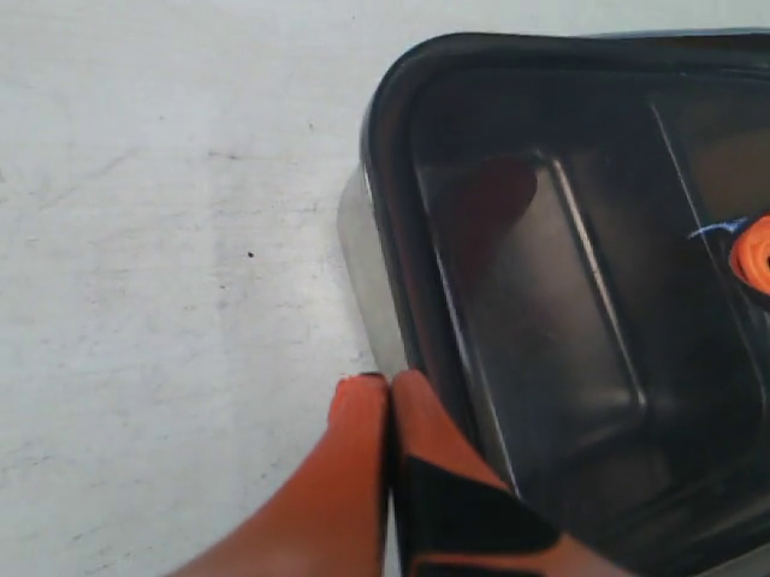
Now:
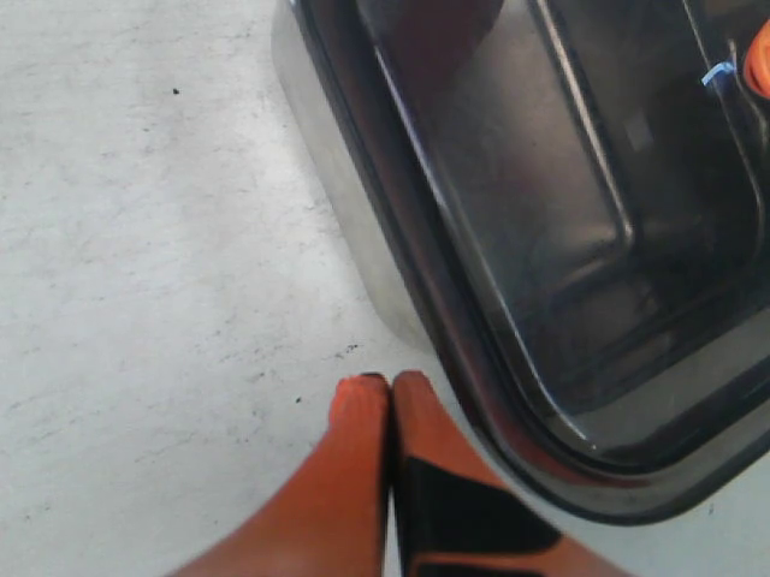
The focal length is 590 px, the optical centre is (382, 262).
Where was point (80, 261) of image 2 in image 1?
[151, 402]
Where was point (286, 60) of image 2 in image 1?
[345, 232]
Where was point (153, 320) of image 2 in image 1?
[207, 461]
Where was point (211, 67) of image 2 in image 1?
[281, 235]
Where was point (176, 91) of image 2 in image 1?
[250, 255]
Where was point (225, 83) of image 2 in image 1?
[292, 249]
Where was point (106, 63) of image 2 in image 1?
[196, 229]
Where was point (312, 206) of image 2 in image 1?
[356, 357]
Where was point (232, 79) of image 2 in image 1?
[298, 246]
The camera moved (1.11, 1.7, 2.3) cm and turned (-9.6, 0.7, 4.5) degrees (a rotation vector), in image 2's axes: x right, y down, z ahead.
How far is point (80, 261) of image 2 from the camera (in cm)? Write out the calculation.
Same point in image 1: (151, 402)
Lens distortion: small
With the camera's turn undone = (151, 402) rotated by (9.6, -0.7, -4.5) degrees = (157, 319)
Disparity in x = 157 − 80 = 77 px
Pixels from centre = 157 − 382 = -225 px
Depth = (focal length × move right − pixels from centre × move ahead) ÷ disparity = (590 × 1.11 − (-225) × 2.3) ÷ 77 = (654.9 − (-517.5)) ÷ 77 = 1172.4 ÷ 77 = 15.2 cm
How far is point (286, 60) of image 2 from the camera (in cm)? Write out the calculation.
Same point in image 1: (345, 232)
Lens distortion: small
With the camera's turn undone = (345, 232) rotated by (9.6, -0.7, -4.5) degrees = (331, 135)
Disparity in y = 135 − 60 = 75 px
Pixels from centre = 135 − 262 = -127 px
Depth = (focal length × move down − pixels from centre × move ahead) ÷ disparity = (590 × 1.7 − (-127) × 2.3) ÷ 75 = (1003 − (-292.1)) ÷ 75 = 1295.1 ÷ 75 = 17.3 cm
